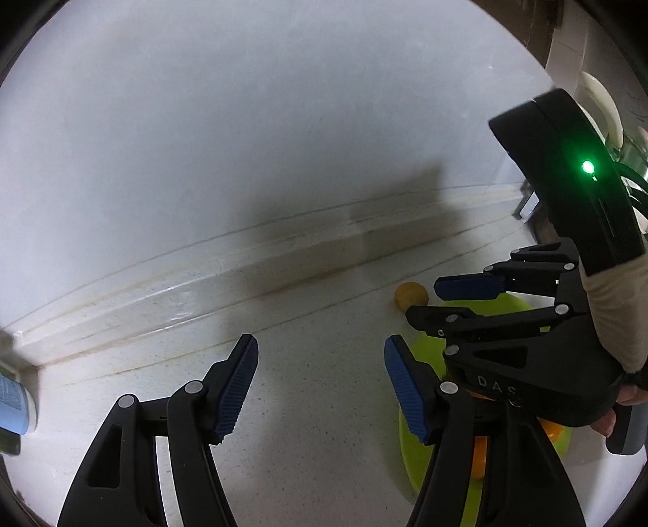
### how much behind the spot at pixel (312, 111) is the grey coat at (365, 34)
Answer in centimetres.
This photo doesn't show any grey coat.

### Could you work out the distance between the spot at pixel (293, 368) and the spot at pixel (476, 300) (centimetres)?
16.8 cm

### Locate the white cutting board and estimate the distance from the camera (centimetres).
I don't see the white cutting board anywhere in the frame.

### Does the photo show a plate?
yes

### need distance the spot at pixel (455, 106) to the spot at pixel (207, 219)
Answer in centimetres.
19.7 cm

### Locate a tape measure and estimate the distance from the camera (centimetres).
I don't see a tape measure.

